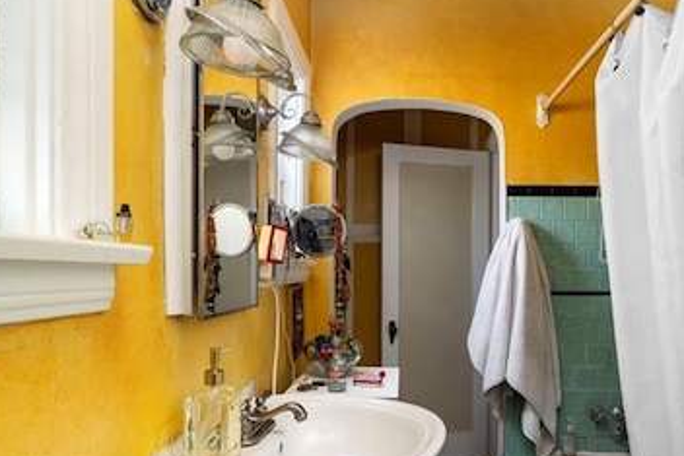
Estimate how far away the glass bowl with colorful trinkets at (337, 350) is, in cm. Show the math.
Edge pixels: (333, 321), (333, 378)
Real span ≈ 19.6 cm
Apparent span = 378 - 321 = 57 px
Focal length ≈ 470 px
Distance from the camera = focal length · real span / apparent span = 470 · 19.6 / 57 = 161.6 cm
